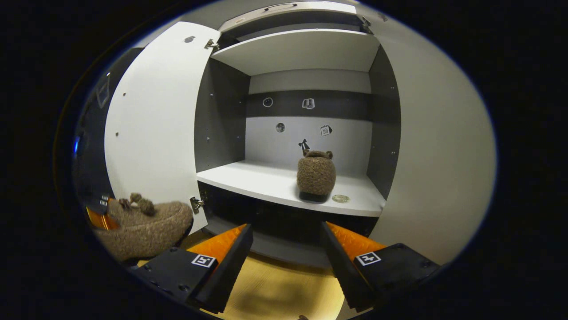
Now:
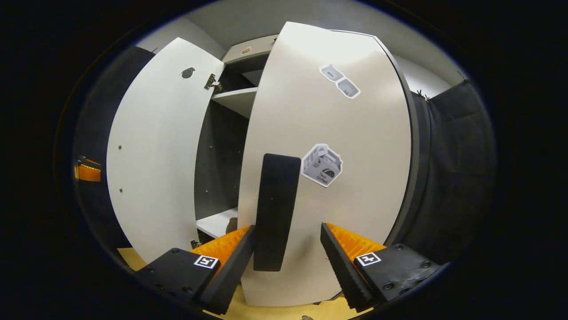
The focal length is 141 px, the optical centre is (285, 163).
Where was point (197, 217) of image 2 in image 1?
[197, 169]
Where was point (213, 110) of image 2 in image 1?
[212, 65]
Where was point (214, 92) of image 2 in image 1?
[213, 51]
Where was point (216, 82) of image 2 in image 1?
[215, 44]
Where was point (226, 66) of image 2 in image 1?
[223, 34]
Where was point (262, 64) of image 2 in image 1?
[256, 27]
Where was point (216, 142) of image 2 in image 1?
[217, 93]
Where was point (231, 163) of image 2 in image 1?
[233, 114]
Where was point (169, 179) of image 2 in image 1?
[169, 124]
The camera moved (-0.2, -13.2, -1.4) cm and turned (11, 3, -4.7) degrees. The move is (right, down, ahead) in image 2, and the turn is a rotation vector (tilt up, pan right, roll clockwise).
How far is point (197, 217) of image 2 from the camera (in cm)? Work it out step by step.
Match in image 1: (197, 169)
Lens distortion: too large to triangulate
Estimated depth ~ 36.3 cm
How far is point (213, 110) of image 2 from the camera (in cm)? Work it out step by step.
Match in image 1: (212, 65)
Lens distortion: too large to triangulate
Estimated depth ~ 38.1 cm
